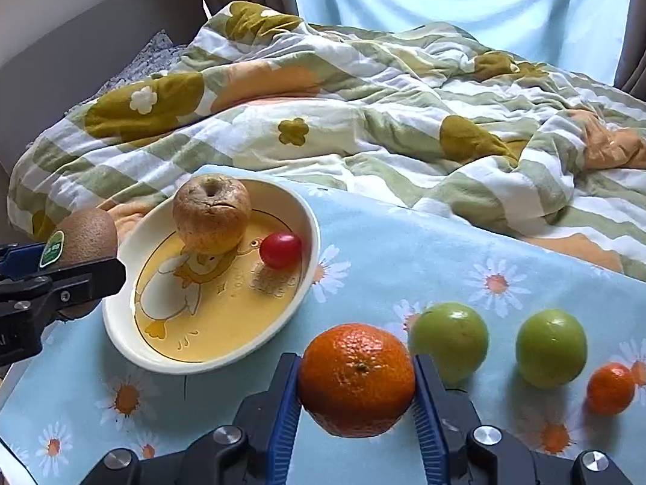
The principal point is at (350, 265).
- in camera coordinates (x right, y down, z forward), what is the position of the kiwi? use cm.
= (-13.2, -1.9, 15.0)
